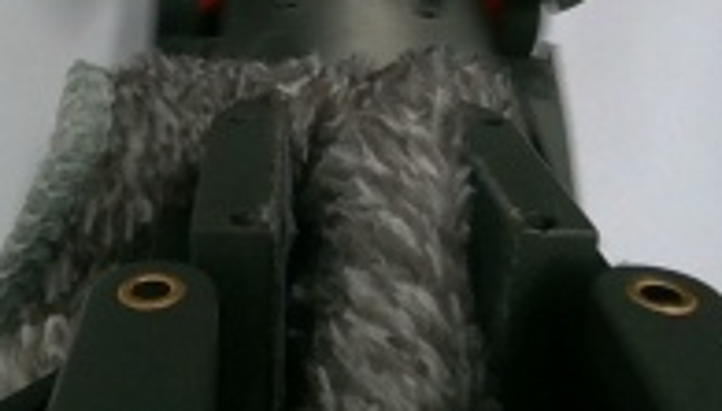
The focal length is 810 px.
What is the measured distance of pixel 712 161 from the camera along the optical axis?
0.17 metres

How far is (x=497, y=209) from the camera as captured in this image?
0.08 m

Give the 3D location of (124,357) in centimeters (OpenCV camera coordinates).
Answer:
(-1.8, 1.1, 6.1)

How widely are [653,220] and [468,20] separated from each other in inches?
2.82

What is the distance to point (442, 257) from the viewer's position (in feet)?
0.27

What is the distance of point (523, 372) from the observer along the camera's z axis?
0.261 feet

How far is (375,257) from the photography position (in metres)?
0.08

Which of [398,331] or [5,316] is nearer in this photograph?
[398,331]

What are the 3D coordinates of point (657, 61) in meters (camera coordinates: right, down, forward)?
(0.064, -0.032, 0.178)

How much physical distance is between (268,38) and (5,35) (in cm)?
7.1

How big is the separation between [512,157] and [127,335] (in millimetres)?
44

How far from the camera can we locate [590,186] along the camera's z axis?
0.546ft

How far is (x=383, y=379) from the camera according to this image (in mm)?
75

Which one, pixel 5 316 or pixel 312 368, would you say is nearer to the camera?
pixel 312 368

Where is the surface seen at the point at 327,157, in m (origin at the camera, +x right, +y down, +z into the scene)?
(-0.004, -0.005, 0.086)

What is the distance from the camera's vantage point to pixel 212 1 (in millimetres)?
113

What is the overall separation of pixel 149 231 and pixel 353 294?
0.088 ft

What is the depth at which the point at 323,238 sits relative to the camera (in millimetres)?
82

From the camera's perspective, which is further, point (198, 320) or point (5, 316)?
point (5, 316)

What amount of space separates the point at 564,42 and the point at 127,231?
0.12 metres

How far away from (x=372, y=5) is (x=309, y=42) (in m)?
0.01
